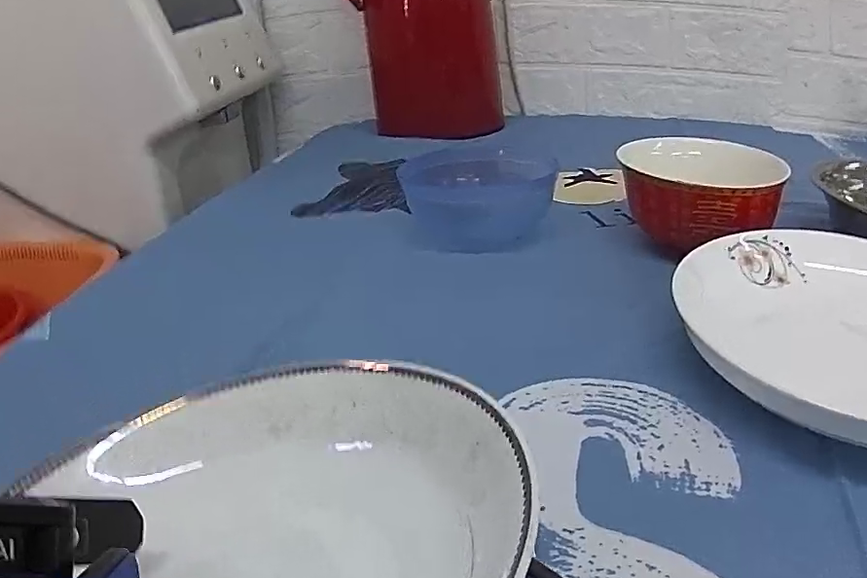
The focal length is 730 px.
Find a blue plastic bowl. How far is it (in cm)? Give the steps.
Position in the image: (469, 198)
Endpoints: (406, 197), (551, 203)
Size in pixels = sqrt((551 - 406)**2 + (203 - 197)**2) = 145 px
Physical size ~ 8.7 cm
Depth = focal length * physical size / size in pixels = 730 * 8.7 / 145 = 43.8 cm
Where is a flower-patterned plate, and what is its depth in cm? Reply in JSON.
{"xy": [863, 343], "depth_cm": 27.4}
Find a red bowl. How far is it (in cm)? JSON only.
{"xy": [691, 193], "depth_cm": 33.9}
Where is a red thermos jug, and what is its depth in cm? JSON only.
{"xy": [425, 9], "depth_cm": 64.6}
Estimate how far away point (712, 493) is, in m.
0.223
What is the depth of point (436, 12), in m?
0.646
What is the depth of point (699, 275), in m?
0.303
